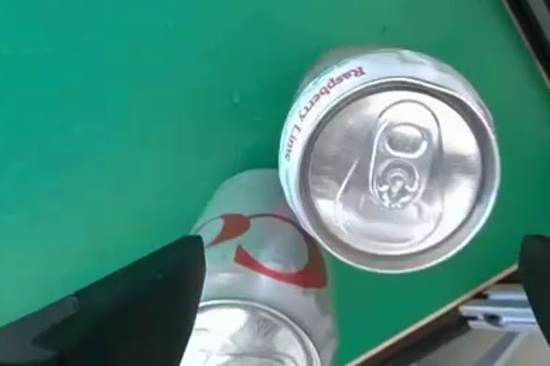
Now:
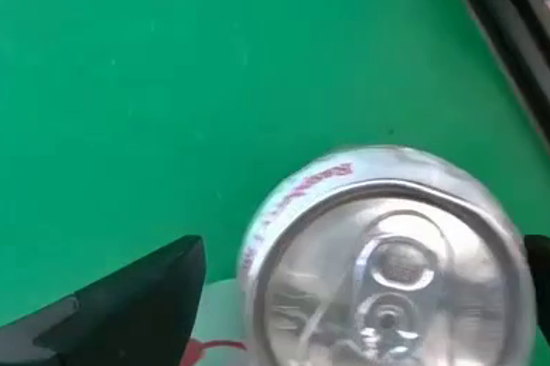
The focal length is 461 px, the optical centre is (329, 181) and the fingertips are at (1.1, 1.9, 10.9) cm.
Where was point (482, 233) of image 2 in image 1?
[463, 113]
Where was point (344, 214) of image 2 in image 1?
[361, 105]
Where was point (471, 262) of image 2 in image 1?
[455, 134]
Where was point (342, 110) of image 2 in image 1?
[339, 12]
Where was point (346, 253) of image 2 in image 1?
[364, 134]
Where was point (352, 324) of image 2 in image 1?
[371, 184]
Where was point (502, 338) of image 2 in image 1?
[477, 186]
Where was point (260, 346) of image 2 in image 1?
[306, 205]
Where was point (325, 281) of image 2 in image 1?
[350, 156]
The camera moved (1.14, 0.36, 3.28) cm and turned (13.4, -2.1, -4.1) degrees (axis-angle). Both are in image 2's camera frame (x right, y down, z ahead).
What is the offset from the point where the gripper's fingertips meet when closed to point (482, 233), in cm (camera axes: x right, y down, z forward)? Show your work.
Same point in image 1: (463, 113)
Lens distortion: small
With the camera's turn undone = (463, 113) rotated by (-13.4, 2.1, 4.1) degrees = (482, 232)
Disparity in y = 232 - 233 = -1 px, too small to triangulate
Depth ≈ 9.6 cm
Right of the camera = (x - centre x) × depth / focal length = (482 - 329) × 9.6 / 461 = 3.2 cm
Down from the camera = (y - centre y) × depth / focal length = (233 - 181) × 9.6 / 461 = 1.1 cm
From the fingertips = (right, down, depth) - fingertips = (3.2, 1.1, 9.6) - (1.1, 1.9, 10.9) = (2.1, -0.8, -1.3) cm
Would the fingertips close on that exact spot? maybe
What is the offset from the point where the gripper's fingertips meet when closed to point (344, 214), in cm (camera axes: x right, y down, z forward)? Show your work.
Same point in image 1: (361, 105)
Lens distortion: small
With the camera's turn undone = (361, 105) rotated by (-13.4, 2.1, 4.1) degrees = (379, 216)
Disparity in x = 379 - 344 = 35 px
Pixels from centre = 379 - 329 = 50 px
Depth = (focal length × move right - pixels from centre × move ahead) / disparity = (461 × 1.14 - 50 × 3.28) / 35 = (525.54 - 164) / 35 = 361.54 / 35 = 10.3 cm
Right of the camera = (x - centre x) × depth / focal length = (344 - 329) × 10.3 / 461 = 0.3 cm
Down from the camera = (y - centre y) × depth / focal length = (214 - 181) × 10.3 / 461 = 0.7 cm
From the fingertips = (right, down, depth) - fingertips = (0.3, 0.7, 10.3) - (1.1, 1.9, 10.9) = (-0.8, -1.2, -0.6) cm
Would the fingertips close on that exact spot? maybe
